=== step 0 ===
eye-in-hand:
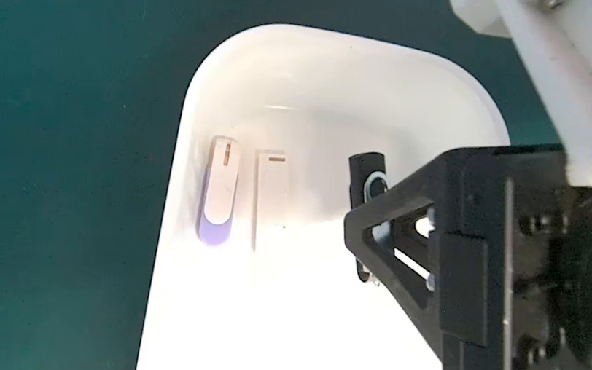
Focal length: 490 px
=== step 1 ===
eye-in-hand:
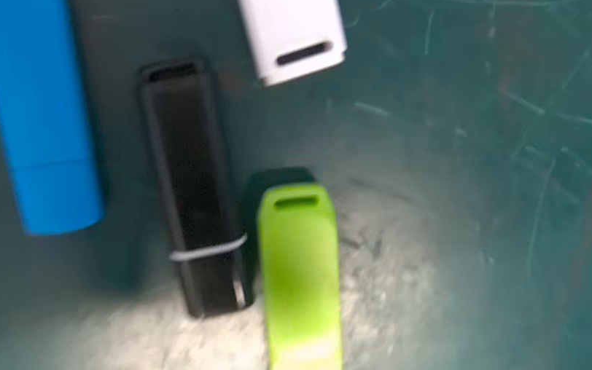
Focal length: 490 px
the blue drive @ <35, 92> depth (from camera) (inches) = 3.9
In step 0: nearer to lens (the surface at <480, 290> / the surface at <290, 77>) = surface at <480, 290>
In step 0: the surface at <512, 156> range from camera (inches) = 5.3
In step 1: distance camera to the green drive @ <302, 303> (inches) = 4.8
